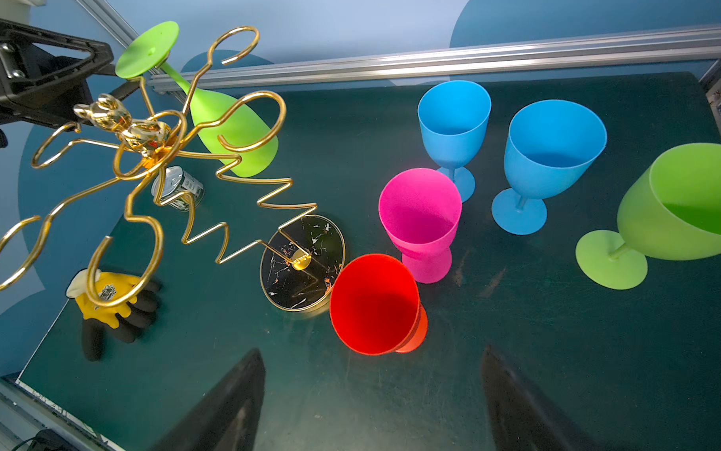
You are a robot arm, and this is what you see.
Are the camera and pixel (539,255) more than 9.2 inches apart? (Y/N)
Y.
distance from camera to pixel (57,293) (inches)? Answer in a sentence.
The distance between the camera and pixel (57,293) comes out to 25 inches.
From where this photo was taken, how far away is pixel (506,256) (inches)? Answer in a sentence.
The distance between the lens and pixel (506,256) is 15 inches.
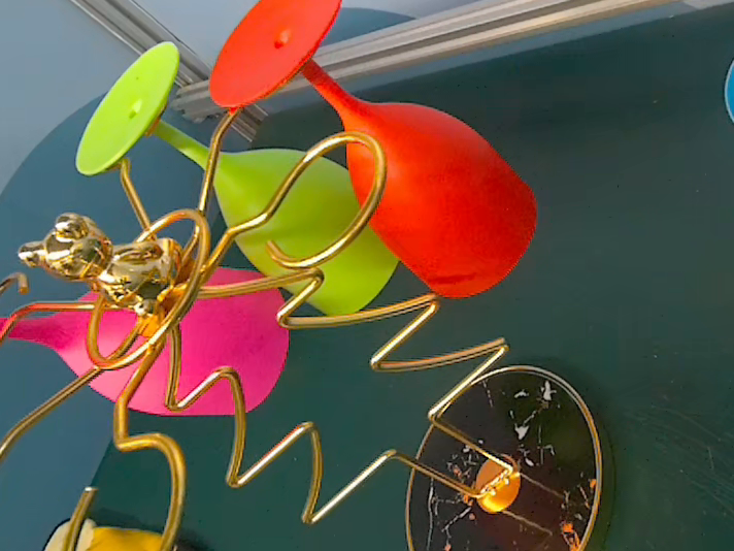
Are the camera and pixel (307,540) more than 10 inches apart? (Y/N)
Y.
distance from camera to pixel (408,516) (inches)? Answer in a sentence.
The distance between the camera and pixel (408,516) comes out to 20 inches.
From where this photo was taken, how far away is pixel (356,38) (inches)? Answer in a sentence.
The distance between the lens and pixel (356,38) is 30 inches.
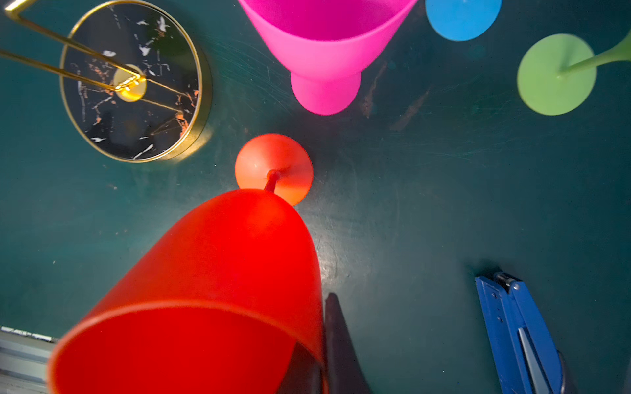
Are the camera and pixel (112,282) more than 8 inches apart? (Y/N)
Y.
distance from camera to pixel (558,131) (inches)? Answer in a sentence.
The distance between the camera and pixel (558,131) comes out to 9 inches.
From where this photo was taken, how far away is pixel (578,81) (inches)? Answer in a sentence.
The distance between the lens and pixel (578,81) is 9 inches.
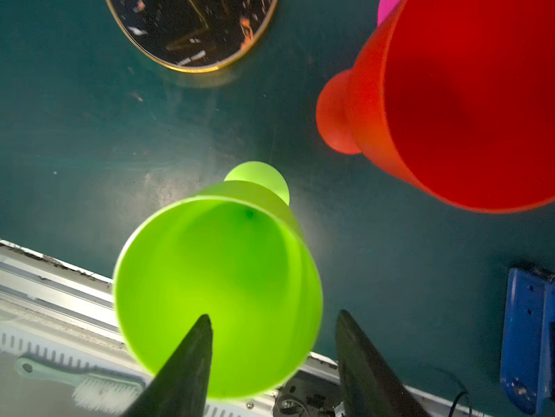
Are the camera and pixel (529,129) more than 7.9 inches apart? (Y/N)
N.
distance from camera to pixel (239,92) (inches)? Answer in a sentence.
The distance between the camera and pixel (239,92) comes out to 9 inches.
From where this photo was taken, how far away is pixel (474,315) (inches)? Answer in a sentence.
The distance between the lens and pixel (474,315) is 11 inches.
